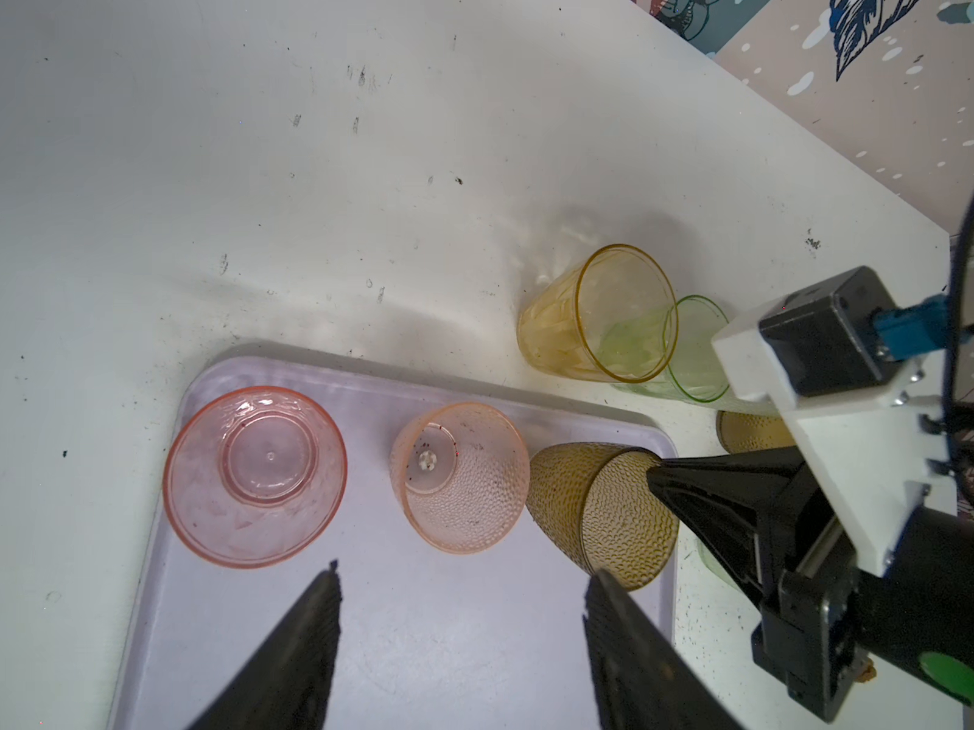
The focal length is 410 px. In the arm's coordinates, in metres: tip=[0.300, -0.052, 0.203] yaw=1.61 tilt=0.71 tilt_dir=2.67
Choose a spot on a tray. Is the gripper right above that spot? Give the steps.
Tray: at (461, 647)
Where the gripper would land: (344, 481)
Offset right in the picture ~ 0.082 m
Offset up in the picture ~ -0.110 m
Picture right, in the arm's axes = (cos(yaw), sin(yaw)) = (cos(1.61), sin(1.61)) = (-0.039, 0.999)
Picture up, in the arm's axes = (-sin(yaw), cos(yaw)) = (-0.999, -0.039)
Move = offset right * picture right + offset up * picture up = 0.082 * (-0.039, 0.999) + (-0.110) * (-0.999, -0.039) = (0.107, 0.086) m
New position = tip + move = (0.300, -0.052) + (0.107, 0.086) = (0.407, 0.034) m
Length of the move = sqrt(0.107**2 + 0.086**2) = 0.137 m
Lined up (within 0.02 m)? 0.137 >= 0.02, so no
